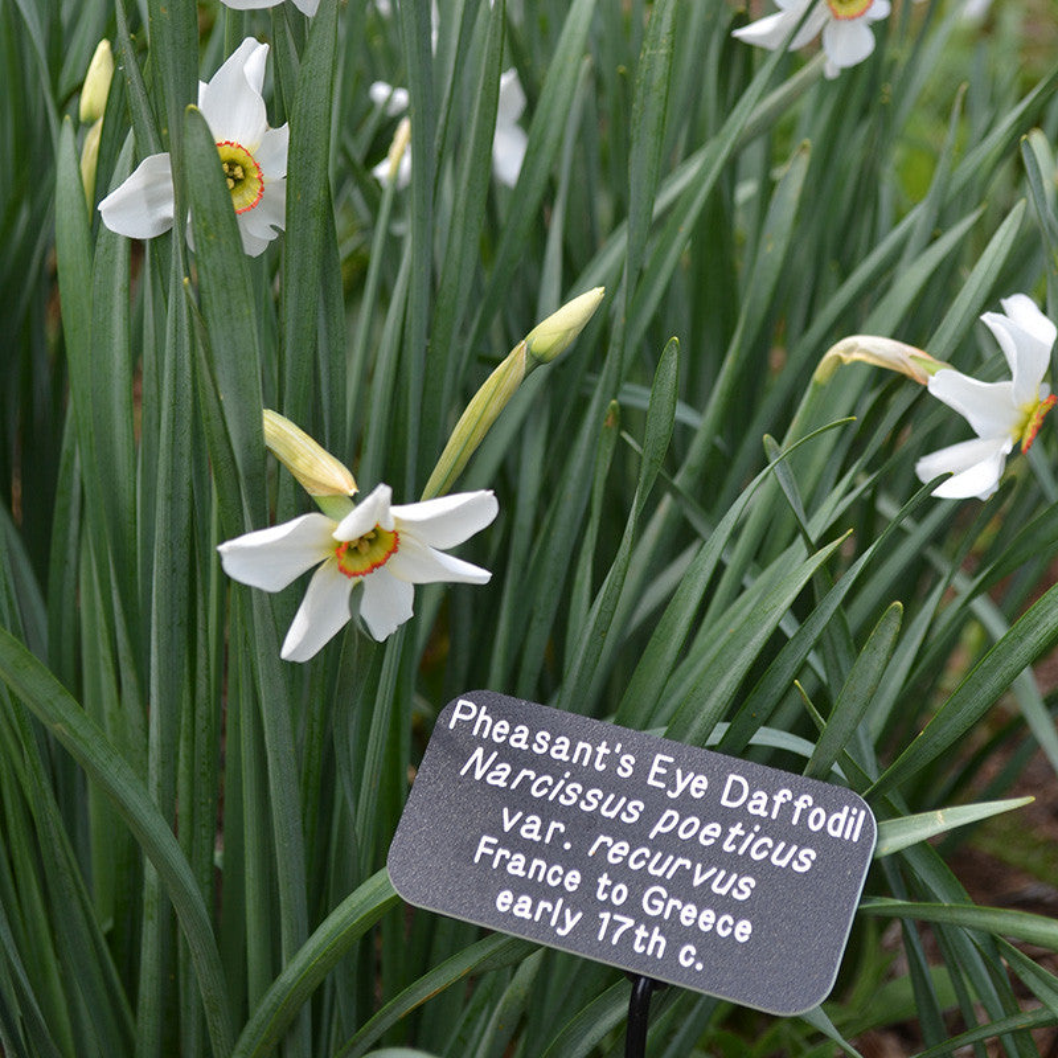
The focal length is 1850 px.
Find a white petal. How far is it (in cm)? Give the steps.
Pixel: (278, 552)
Edges: (224, 570), (333, 529)
Size in the image = sqrt((333 - 224)^2 + (570 - 529)^2) = 116 px
Actual size: about 2.4 cm
Depth = focal length * actual size / size in the image = 1850 * 2.4 / 116 = 38.3 cm
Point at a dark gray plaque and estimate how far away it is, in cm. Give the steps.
Pixel: (635, 849)
Edges: (413, 790), (853, 909)
Size in the image = sqrt((853 - 413)^2 + (909 - 790)^2) = 456 px
Actual size: about 10.3 cm
Depth = focal length * actual size / size in the image = 1850 * 10.3 / 456 = 41.8 cm
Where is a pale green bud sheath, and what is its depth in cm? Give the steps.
Pixel: (509, 385)
Edges: (422, 496), (597, 287)
Size in the image = sqrt((597 - 422)^2 + (496 - 287)^2) = 273 px
Actual size: about 6.1 cm
Depth = focal length * actual size / size in the image = 1850 * 6.1 / 273 = 41.3 cm
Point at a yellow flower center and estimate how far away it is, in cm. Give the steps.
Pixel: (241, 175)
Edges: (229, 140), (251, 208)
Size in the image = sqrt((251 - 229)^2 + (208 - 140)^2) = 71 px
Actual size: about 1.6 cm
Depth = focal length * actual size / size in the image = 1850 * 1.6 / 71 = 41.7 cm
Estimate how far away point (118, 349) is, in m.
0.480
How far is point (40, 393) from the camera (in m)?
0.581
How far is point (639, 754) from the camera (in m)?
0.424
